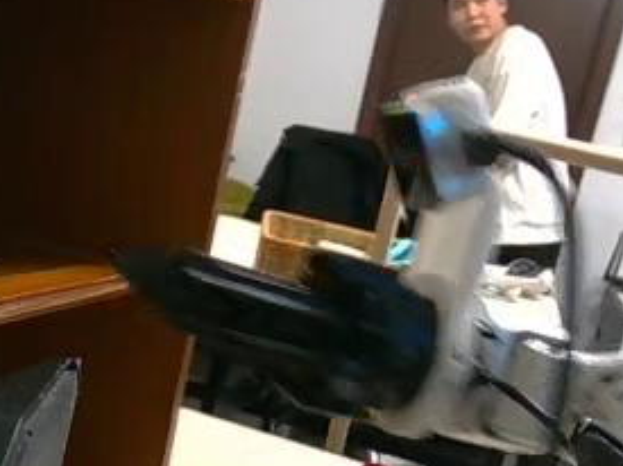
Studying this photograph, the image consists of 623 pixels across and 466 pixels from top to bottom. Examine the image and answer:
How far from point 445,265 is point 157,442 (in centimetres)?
22.2

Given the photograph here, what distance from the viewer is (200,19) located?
46.0 centimetres

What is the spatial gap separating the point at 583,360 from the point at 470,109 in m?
0.115

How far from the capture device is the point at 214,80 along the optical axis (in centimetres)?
46.2

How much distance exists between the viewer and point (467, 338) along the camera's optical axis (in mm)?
348

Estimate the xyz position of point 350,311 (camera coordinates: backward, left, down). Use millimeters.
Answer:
(-329, -14, 29)

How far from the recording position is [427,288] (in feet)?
1.151

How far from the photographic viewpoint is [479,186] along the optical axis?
343mm

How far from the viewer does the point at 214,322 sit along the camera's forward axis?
0.318 meters

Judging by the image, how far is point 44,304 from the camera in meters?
0.365

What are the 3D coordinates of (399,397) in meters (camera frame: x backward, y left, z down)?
(-0.344, -0.034, 0.064)

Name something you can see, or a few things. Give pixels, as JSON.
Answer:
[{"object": "person", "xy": [501, 53]}]

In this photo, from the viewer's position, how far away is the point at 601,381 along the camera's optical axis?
367 mm

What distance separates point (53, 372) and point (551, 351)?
298 mm
